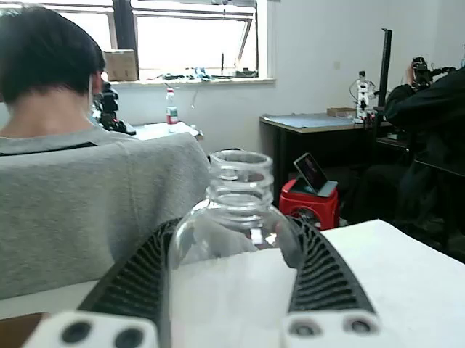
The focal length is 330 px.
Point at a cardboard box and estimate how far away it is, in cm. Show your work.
Location: (121, 67)
Endpoints: (120, 50), (120, 80)
Span in pixels = 80 - 50 = 30 px
Actual span: about 20.3 cm
Distance from the camera = focal length * actual span / span in pixels = 330 * 20.3 / 30 = 223.3 cm
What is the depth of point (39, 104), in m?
0.500
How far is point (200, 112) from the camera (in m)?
2.663
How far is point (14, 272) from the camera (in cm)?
45.4
